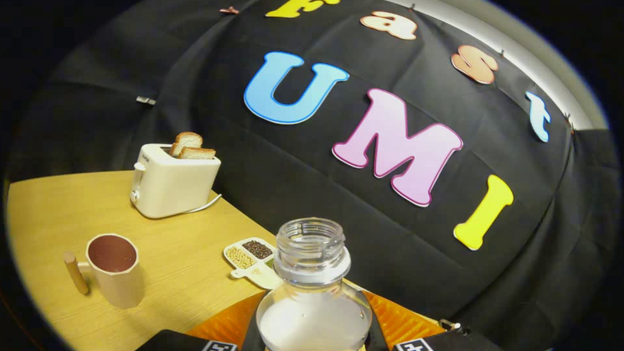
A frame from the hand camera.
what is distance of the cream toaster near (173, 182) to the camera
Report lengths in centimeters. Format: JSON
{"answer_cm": 41.2}
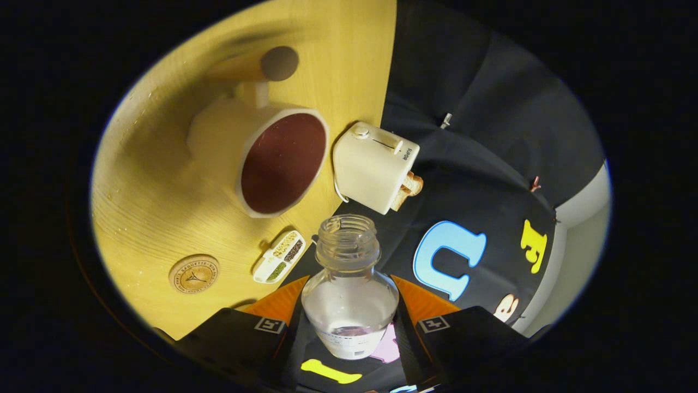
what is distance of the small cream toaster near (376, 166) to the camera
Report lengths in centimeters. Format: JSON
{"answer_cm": 34.0}
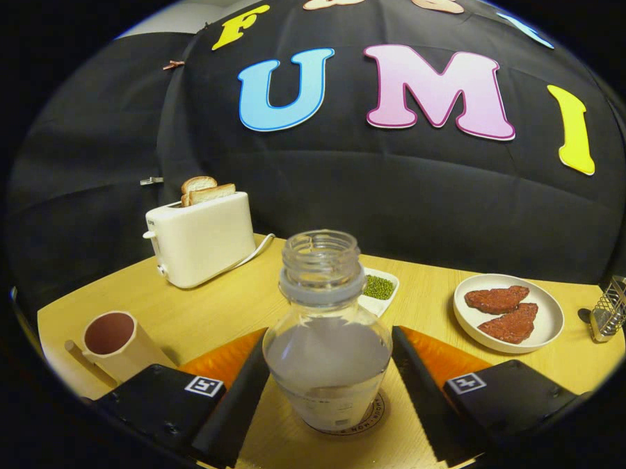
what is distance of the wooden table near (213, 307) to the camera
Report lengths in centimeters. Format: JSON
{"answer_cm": 33.4}
